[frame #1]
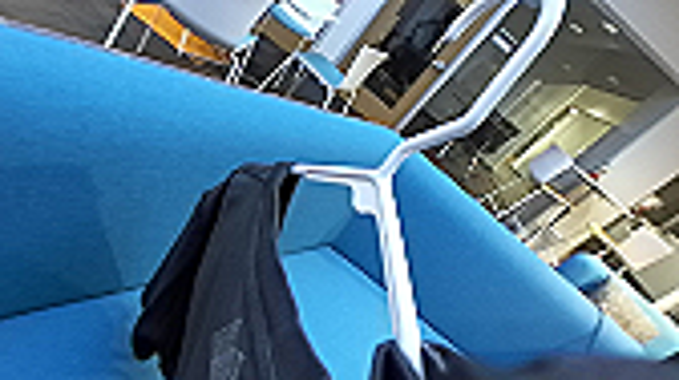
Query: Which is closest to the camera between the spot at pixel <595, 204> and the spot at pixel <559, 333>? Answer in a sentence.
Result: Weighing the spot at pixel <595, 204> against the spot at pixel <559, 333> for camera distance, the nearer is the spot at pixel <559, 333>.
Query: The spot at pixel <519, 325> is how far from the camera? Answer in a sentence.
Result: The z-distance from the camera to the spot at pixel <519, 325> is 92.7 cm.
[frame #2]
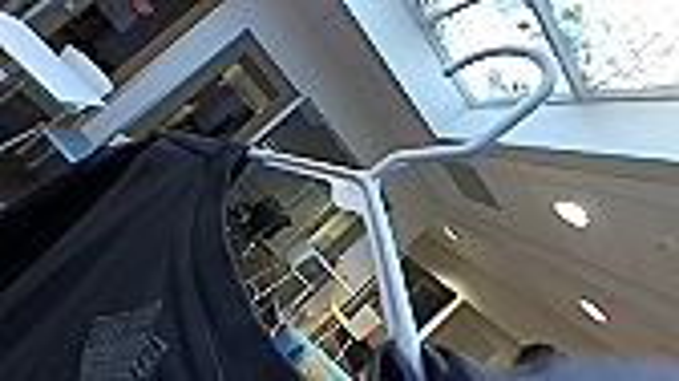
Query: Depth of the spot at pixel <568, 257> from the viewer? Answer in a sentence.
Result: Relative to the camera, the spot at pixel <568, 257> sits at a depth of 289.1 cm.
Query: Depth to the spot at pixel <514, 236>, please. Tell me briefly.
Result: The depth of the spot at pixel <514, 236> is 328.0 cm.
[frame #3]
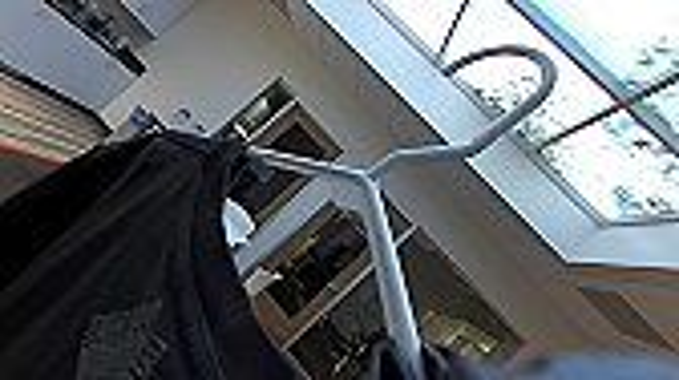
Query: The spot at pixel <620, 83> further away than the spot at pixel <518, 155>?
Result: no
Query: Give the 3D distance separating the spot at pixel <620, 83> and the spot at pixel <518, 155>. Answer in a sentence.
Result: The real-world distance between the spot at pixel <620, 83> and the spot at pixel <518, 155> is approximately 118.8 cm.
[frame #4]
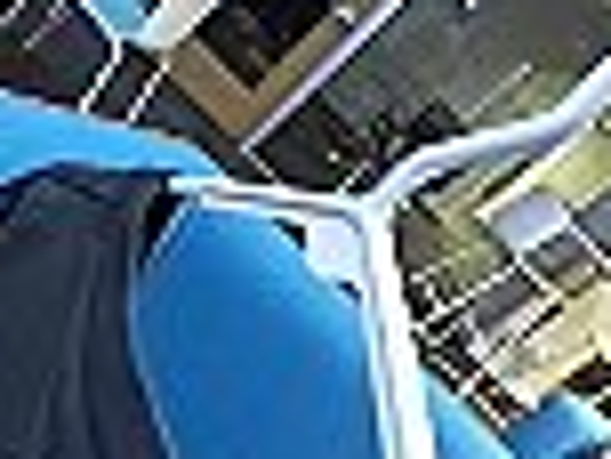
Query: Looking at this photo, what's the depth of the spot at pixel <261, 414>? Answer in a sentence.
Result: Seen from the camera, the spot at pixel <261, 414> lies at a depth of 90.7 cm.
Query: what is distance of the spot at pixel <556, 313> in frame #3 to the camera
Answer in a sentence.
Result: From the lens, the spot at pixel <556, 313> in frame #3 is about 348.5 cm away.
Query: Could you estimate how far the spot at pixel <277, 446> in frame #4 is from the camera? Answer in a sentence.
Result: Seen from the camera, the spot at pixel <277, 446> in frame #4 lies at a depth of 91.6 cm.
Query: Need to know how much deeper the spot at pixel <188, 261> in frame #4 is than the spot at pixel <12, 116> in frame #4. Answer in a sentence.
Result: Relative to the spot at pixel <12, 116> in frame #4, the spot at pixel <188, 261> in frame #4 is further back by 25.0 cm.
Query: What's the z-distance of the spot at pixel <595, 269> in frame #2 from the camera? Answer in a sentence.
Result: By my estimate, the spot at pixel <595, 269> in frame #2 is 271.4 cm from the camera.
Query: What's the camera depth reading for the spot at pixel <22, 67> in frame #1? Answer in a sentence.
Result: Looking through the camera, the spot at pixel <22, 67> in frame #1 is about 32.1 cm away.
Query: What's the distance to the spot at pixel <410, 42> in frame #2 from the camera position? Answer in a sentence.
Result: Looking through the camera, the spot at pixel <410, 42> in frame #2 is about 332.3 cm away.
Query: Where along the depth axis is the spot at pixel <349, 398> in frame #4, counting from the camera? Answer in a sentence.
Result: The spot at pixel <349, 398> in frame #4 lies at roughly 90.2 cm from the camera.
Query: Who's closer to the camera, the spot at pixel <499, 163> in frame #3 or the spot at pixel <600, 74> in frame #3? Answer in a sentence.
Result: From the camera's viewpoint, the closer of the spot at pixel <499, 163> in frame #3 and the spot at pixel <600, 74> in frame #3 is the spot at pixel <600, 74> in frame #3.
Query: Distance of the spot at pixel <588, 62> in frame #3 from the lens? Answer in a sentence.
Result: The spot at pixel <588, 62> in frame #3 is at a depth of 234.0 cm.
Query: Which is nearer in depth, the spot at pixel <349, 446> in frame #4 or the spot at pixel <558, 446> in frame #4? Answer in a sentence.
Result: Between the spot at pixel <349, 446> in frame #4 and the spot at pixel <558, 446> in frame #4, the lens is nearest to the spot at pixel <349, 446> in frame #4.
